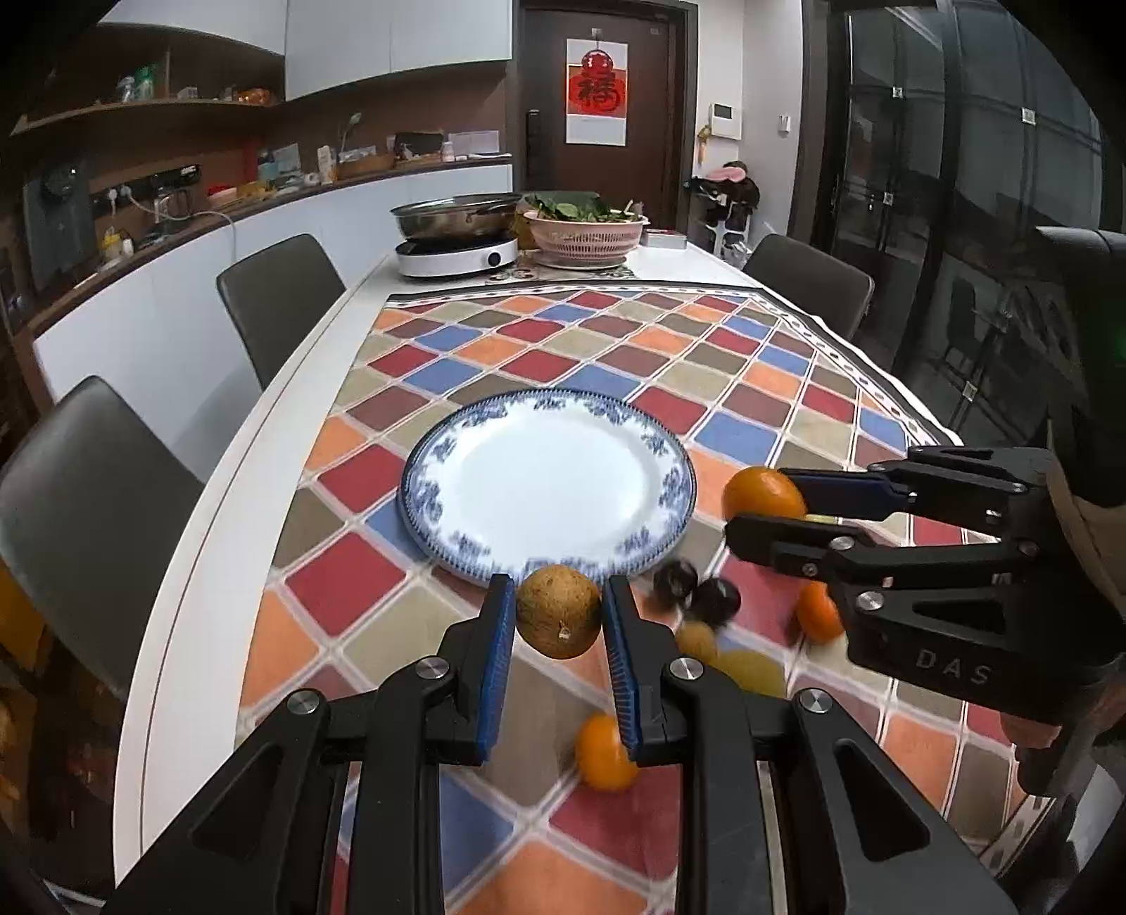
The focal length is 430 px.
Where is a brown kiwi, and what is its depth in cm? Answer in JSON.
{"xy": [557, 598], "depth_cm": 11.9}
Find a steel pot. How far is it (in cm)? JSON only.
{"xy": [463, 217], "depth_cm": 66.9}
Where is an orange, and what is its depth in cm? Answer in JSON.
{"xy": [599, 751], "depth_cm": 16.3}
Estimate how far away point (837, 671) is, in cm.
20.6
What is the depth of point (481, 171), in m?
1.536
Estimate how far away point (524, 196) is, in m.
0.804
